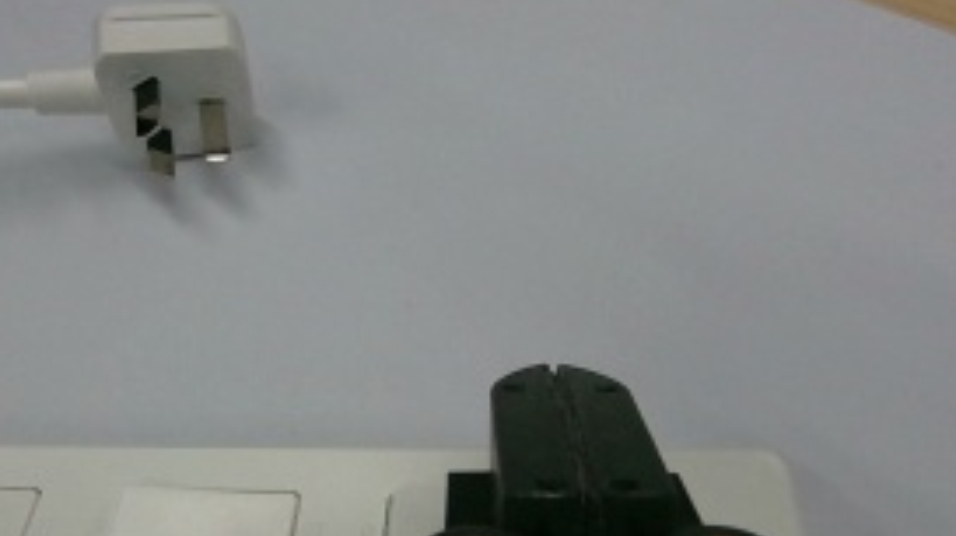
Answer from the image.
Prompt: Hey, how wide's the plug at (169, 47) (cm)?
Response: The plug at (169, 47): about 3.5 centimeters.

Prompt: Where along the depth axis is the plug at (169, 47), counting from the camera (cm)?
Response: About 17.8 centimeters from the camera.

